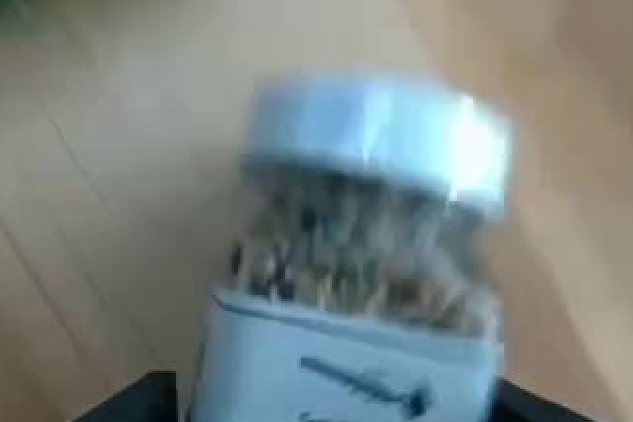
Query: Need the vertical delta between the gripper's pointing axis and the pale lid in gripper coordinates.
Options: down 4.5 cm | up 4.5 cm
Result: up 4.5 cm
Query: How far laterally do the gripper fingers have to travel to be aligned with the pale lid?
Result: Right 1.0 cm
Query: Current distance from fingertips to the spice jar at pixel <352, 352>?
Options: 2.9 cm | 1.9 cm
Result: 2.9 cm
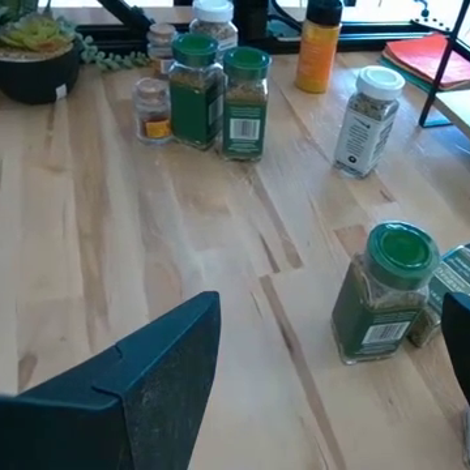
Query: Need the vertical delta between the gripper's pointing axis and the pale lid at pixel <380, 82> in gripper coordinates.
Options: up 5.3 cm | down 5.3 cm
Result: up 5.3 cm
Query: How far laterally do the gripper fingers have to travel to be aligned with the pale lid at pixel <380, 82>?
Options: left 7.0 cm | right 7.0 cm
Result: right 7.0 cm
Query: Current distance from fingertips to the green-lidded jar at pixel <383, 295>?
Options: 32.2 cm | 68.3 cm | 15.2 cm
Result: 15.2 cm
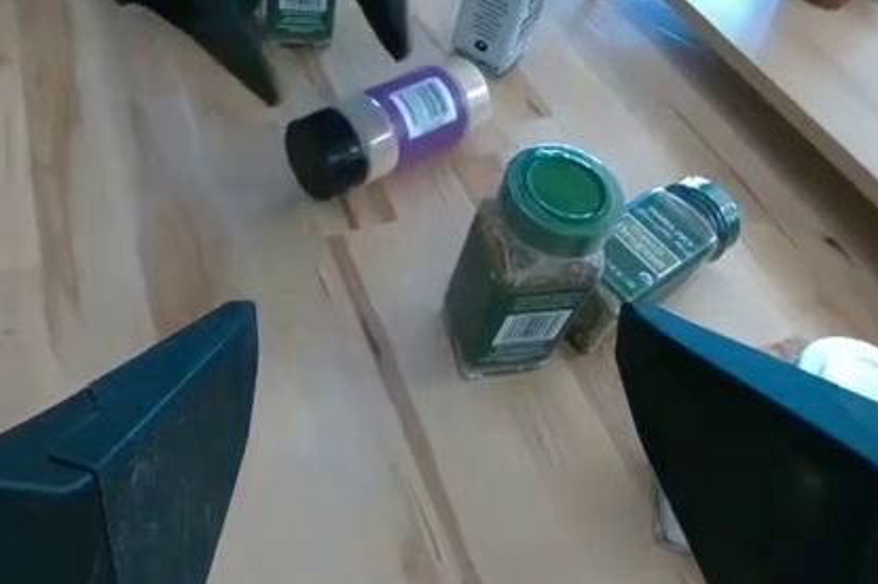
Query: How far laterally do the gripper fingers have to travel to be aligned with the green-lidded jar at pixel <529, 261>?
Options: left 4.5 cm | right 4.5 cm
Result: right 4.5 cm
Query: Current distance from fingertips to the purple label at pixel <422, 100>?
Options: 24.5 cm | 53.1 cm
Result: 24.5 cm
